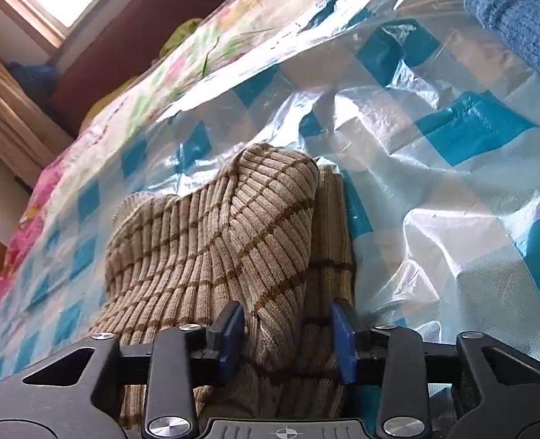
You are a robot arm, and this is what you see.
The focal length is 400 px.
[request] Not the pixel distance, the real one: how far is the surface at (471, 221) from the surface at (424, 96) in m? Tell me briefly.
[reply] I get 0.112 m.
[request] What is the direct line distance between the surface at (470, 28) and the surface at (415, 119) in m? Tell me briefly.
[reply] Close to 0.087 m.
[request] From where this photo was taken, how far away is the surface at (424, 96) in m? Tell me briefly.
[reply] Depth: 0.229 m.
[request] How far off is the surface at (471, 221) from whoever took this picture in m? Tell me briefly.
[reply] Maybe 0.150 m.
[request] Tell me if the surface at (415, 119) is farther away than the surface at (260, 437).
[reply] yes
